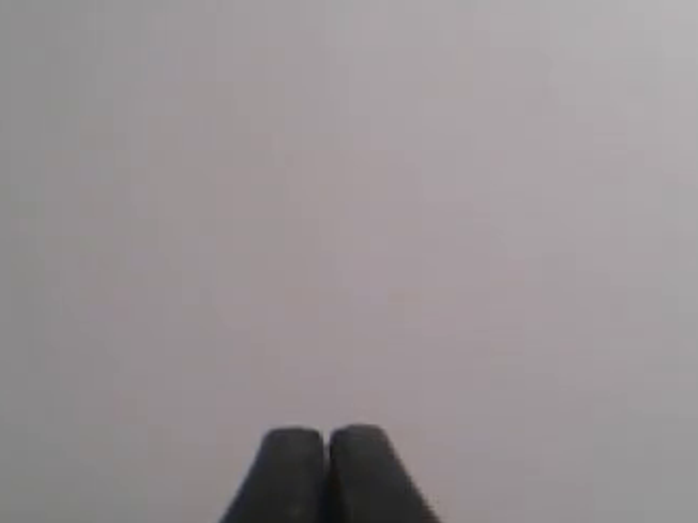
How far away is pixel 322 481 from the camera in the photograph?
0.103 metres

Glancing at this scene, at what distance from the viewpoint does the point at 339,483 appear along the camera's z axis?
10.2 cm

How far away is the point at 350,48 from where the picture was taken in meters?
0.383

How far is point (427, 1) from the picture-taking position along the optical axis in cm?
38.4

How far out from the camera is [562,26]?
1.274 ft

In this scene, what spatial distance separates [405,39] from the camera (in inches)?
15.14
